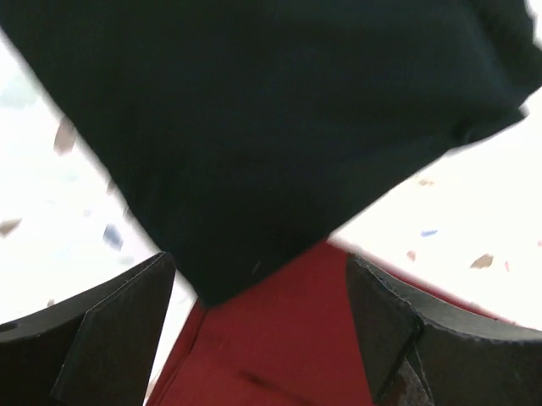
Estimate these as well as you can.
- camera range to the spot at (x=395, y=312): 0.088 meters
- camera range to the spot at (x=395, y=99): 0.200 meters
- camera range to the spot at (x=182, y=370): 0.226 meters
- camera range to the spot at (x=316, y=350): 0.229 meters
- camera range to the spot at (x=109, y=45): 0.194 meters
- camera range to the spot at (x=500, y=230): 0.226 meters
